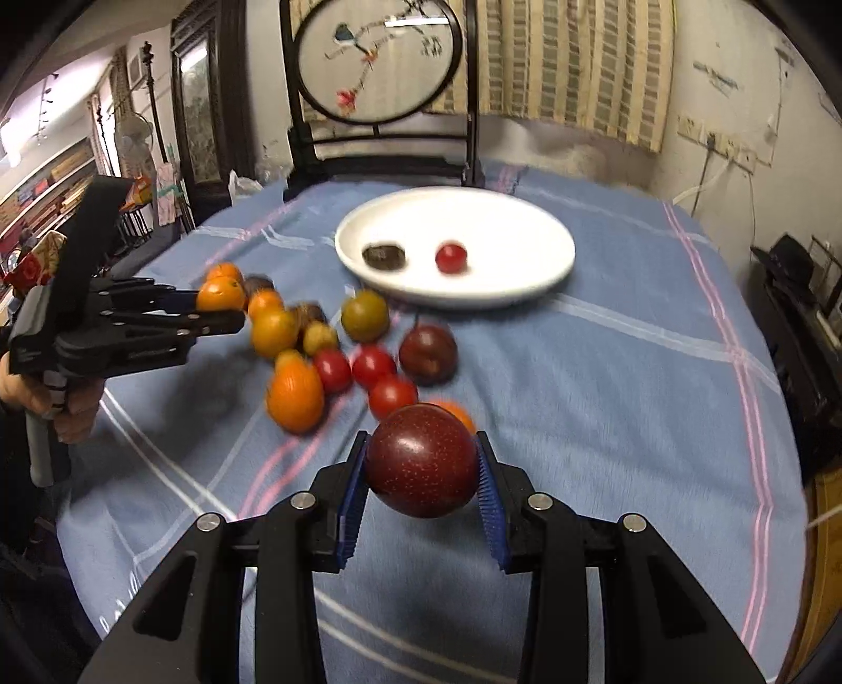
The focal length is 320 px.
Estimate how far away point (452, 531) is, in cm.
15.6
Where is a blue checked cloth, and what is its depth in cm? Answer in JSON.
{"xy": [632, 369], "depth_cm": 22.5}
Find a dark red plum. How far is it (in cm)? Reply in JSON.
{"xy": [421, 459], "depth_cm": 9.2}
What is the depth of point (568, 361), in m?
0.235
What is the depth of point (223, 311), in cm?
19.8
